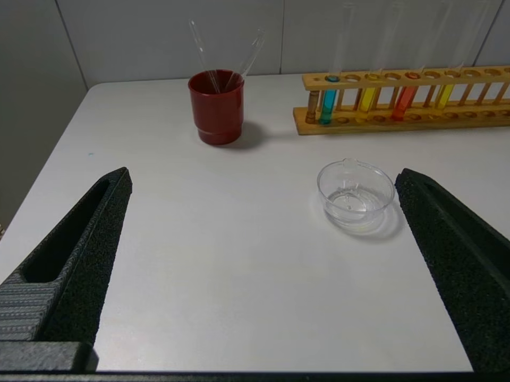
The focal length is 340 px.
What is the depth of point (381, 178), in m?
0.420
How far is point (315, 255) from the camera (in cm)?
37.9
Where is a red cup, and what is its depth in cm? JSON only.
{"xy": [217, 107], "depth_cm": 47.4}
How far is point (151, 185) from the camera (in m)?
0.467
